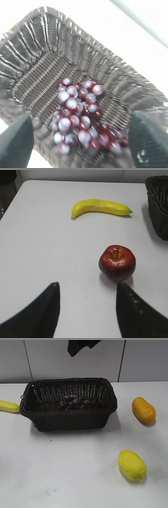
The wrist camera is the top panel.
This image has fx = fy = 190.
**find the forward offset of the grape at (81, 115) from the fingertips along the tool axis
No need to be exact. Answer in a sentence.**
Along the gripper's pointing direction, the grape at (81, 115) lies ahead of the fingertips by 8 inches.

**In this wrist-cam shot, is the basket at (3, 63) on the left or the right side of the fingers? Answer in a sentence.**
With respect to the fingers, the basket at (3, 63) is located on the left.

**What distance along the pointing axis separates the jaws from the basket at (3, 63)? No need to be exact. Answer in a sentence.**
Ignoring sideways offset, the basket at (3, 63) is ahead of the fingertips along the approach axis by 10 inches.

